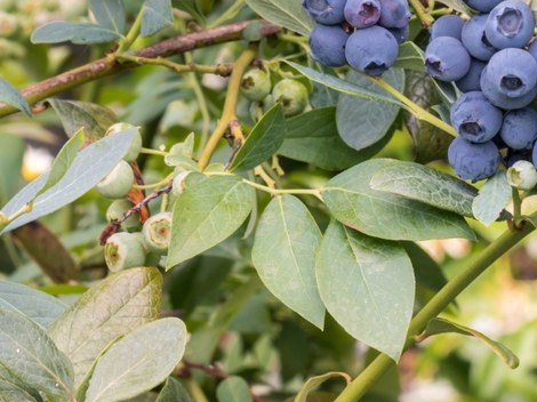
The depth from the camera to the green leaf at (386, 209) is 49 centimeters.
